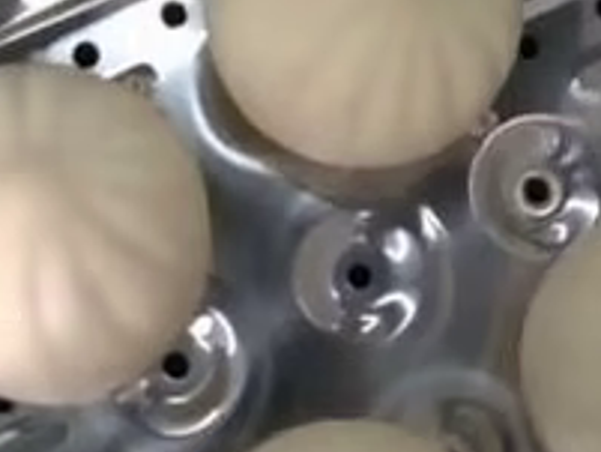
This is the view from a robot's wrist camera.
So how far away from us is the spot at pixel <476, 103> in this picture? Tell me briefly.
About 9.2in from the camera.
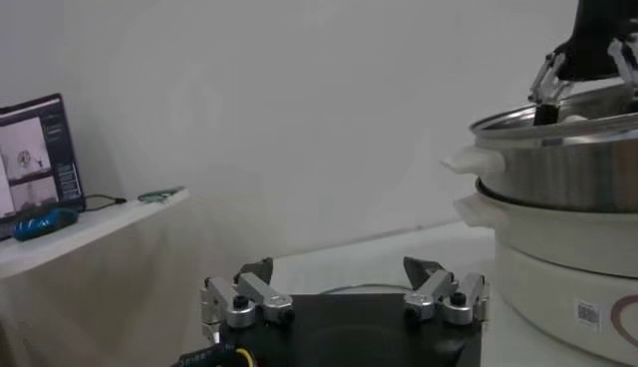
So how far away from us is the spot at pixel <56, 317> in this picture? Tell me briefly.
About 34.9in from the camera.
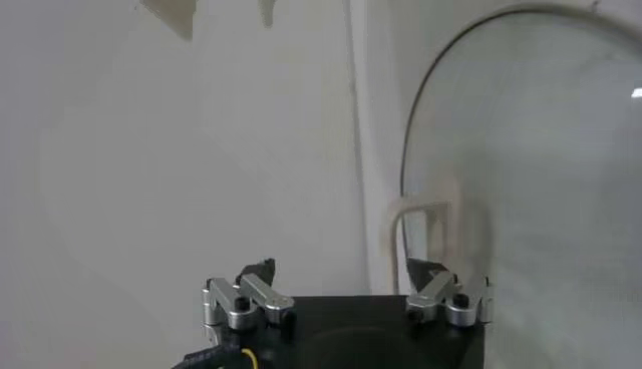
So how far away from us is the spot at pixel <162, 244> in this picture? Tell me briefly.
About 21.5in from the camera.
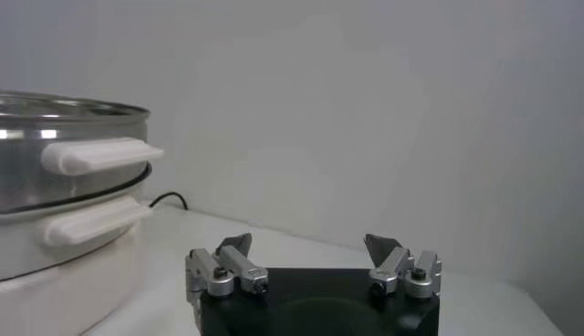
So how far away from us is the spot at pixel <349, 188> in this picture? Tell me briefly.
About 21.4in from the camera.
